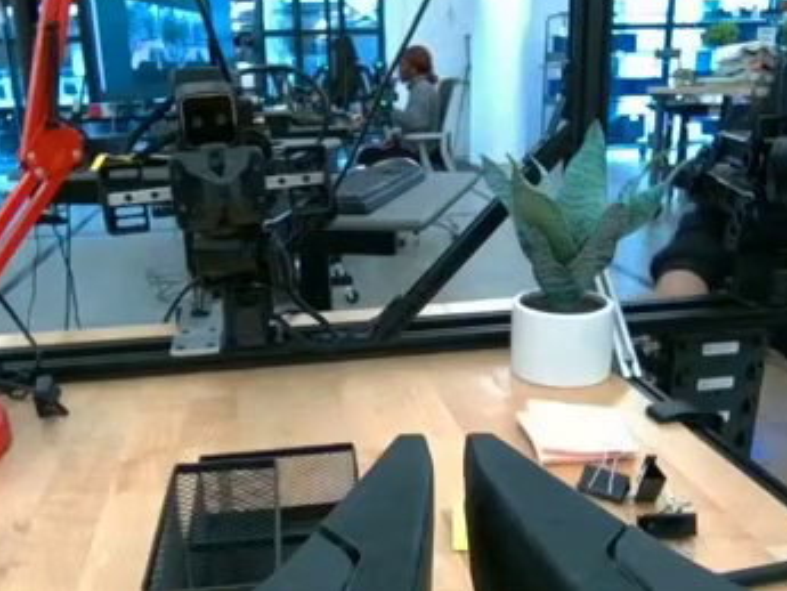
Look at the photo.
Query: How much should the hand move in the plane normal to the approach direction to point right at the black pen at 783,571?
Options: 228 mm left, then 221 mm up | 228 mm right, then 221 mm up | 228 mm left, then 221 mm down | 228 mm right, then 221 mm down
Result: 228 mm right, then 221 mm down
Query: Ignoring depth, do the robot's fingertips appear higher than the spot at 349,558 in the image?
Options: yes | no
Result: yes
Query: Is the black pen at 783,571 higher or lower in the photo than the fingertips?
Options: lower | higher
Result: lower
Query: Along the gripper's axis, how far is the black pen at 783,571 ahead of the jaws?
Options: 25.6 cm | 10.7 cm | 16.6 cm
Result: 25.6 cm
